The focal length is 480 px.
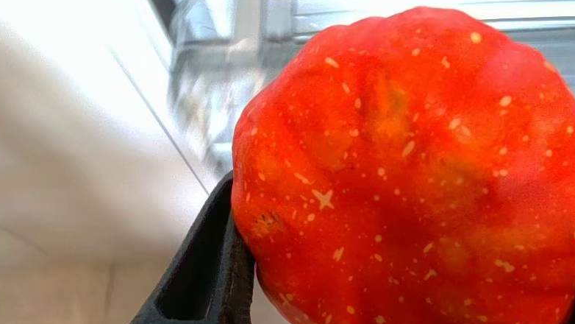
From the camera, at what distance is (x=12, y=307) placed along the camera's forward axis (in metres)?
1.273

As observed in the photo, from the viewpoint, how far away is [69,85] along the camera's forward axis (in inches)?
25.45

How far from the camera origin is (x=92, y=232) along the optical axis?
3.460ft

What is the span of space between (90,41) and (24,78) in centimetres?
11.7

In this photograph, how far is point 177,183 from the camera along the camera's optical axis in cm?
86.6

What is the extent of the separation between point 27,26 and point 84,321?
87.3 centimetres

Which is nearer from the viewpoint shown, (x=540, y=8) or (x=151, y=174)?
(x=540, y=8)

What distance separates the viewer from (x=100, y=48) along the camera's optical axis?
58.8 centimetres

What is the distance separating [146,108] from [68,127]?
0.125 metres

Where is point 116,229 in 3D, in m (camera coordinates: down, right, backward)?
(0.138, -0.341, -1.038)

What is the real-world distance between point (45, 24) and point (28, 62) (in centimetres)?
7.6

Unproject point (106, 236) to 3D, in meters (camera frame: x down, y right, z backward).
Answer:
(0.156, -0.371, -1.070)

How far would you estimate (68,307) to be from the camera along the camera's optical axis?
1252 mm

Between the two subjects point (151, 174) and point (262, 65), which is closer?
point (262, 65)

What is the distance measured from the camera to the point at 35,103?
679mm

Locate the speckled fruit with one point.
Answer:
[416, 199]

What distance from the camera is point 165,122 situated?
0.706 meters

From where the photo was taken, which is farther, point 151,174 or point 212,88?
point 151,174
